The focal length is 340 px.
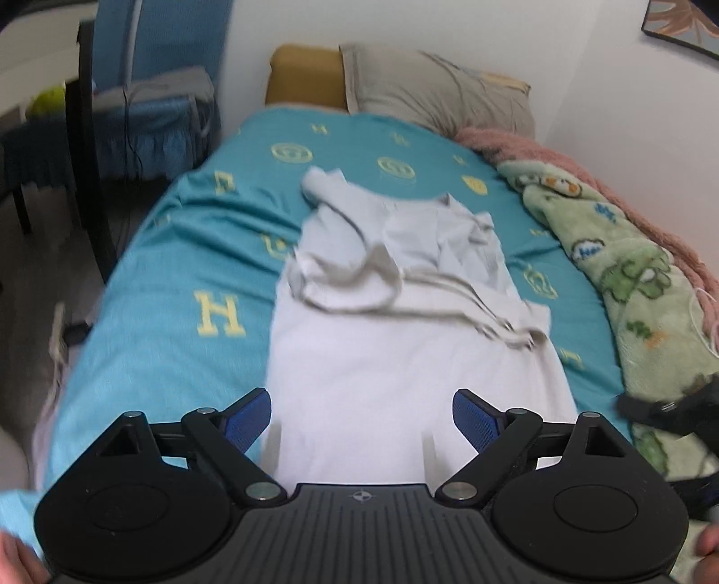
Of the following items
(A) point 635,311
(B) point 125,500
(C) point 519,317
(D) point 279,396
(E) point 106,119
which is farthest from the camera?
(E) point 106,119

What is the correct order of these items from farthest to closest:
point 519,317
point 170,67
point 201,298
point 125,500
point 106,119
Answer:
point 170,67, point 106,119, point 519,317, point 201,298, point 125,500

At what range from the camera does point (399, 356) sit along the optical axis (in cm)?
28.3

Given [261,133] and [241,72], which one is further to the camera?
[241,72]

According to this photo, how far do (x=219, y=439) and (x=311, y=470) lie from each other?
0.145 m

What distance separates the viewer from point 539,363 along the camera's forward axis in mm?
308

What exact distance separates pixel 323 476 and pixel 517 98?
1.242 metres

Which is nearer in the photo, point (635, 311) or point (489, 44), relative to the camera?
point (635, 311)

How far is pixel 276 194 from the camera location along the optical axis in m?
0.404

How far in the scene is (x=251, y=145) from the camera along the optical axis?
0.552 m

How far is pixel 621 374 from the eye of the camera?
1.246ft

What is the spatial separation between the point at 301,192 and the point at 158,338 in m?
0.292

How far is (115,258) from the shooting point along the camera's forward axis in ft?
2.273

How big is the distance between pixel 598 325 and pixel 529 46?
3.622 feet

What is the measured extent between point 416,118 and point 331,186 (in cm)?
61.4

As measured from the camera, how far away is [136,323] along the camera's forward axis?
251 mm

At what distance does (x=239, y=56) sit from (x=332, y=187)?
93.9 centimetres

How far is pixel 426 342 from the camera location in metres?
0.297

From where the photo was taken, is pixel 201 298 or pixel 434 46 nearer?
pixel 201 298

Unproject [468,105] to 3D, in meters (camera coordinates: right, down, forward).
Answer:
(0.329, -0.632, 0.857)

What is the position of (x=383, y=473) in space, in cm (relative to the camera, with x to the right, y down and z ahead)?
(1.4, 11.3, 21.0)

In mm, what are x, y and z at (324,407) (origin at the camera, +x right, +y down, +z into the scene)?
(-28, 72, 237)

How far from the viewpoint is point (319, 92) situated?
85.7 centimetres
